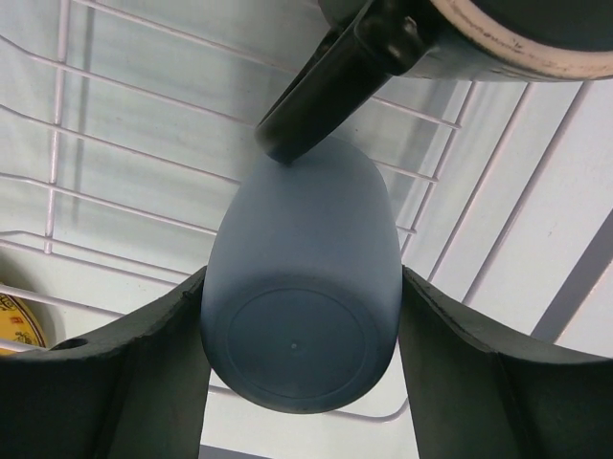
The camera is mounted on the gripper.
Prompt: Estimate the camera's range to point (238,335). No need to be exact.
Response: 10cm.

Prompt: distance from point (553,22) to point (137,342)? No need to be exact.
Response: 10cm.

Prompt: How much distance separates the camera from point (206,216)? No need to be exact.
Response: 23cm.

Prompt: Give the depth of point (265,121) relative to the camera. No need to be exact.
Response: 12cm.

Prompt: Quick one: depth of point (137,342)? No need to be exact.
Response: 8cm.

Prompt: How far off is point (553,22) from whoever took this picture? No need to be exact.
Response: 7cm.

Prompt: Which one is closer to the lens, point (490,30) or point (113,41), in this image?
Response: Point (490,30).

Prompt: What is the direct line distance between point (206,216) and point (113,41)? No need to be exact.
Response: 10cm.

